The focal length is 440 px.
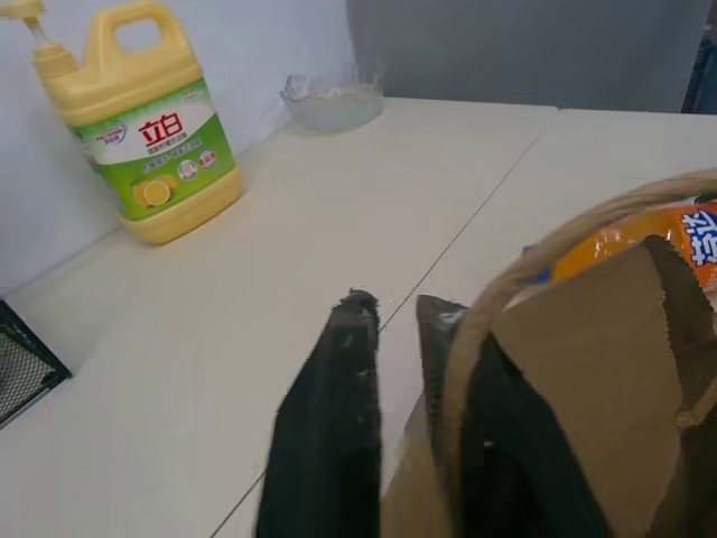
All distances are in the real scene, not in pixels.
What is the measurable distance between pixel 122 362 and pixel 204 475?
0.478 ft

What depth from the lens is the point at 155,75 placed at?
42.2cm

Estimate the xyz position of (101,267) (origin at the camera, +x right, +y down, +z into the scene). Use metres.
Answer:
(-0.287, -0.004, 0.489)

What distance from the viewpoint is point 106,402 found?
13.06 inches

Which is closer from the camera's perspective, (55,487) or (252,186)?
(55,487)

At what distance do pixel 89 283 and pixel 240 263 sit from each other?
0.573ft

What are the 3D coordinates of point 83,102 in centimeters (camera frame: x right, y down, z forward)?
(-24.8, -15.2, 39.2)

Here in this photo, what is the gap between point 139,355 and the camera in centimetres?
36.5

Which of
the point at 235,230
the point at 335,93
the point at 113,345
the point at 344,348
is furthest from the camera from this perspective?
the point at 335,93

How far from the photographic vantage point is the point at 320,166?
574mm

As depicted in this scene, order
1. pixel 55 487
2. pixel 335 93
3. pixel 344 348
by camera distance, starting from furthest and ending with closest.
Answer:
pixel 335 93
pixel 55 487
pixel 344 348

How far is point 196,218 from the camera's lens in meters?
0.504

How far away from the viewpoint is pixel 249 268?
1.417ft

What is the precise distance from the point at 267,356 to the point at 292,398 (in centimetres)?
27.9

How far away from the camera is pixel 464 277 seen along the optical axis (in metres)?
0.358

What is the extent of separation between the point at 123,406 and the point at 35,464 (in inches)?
2.51

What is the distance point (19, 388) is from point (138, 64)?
306mm

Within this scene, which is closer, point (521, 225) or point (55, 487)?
point (55, 487)

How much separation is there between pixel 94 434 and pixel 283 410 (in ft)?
1.040

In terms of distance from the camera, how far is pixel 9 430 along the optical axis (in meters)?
0.329

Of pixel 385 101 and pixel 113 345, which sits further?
pixel 385 101

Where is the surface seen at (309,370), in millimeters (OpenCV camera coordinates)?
(-8, 16, 72)

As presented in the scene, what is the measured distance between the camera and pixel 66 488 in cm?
28.2
